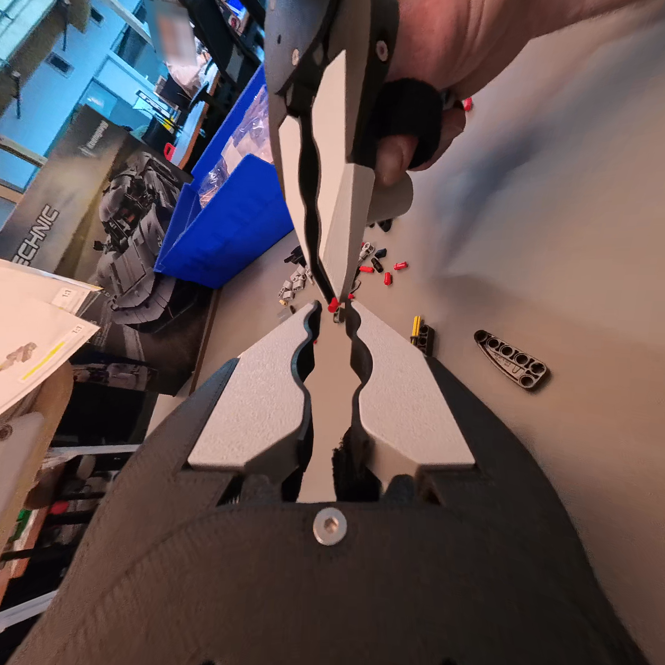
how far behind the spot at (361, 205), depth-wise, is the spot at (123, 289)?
28.8 centimetres

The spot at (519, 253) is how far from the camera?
16.8 centimetres

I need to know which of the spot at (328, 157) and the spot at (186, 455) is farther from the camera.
the spot at (328, 157)

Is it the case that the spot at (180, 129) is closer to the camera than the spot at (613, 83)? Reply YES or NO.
NO

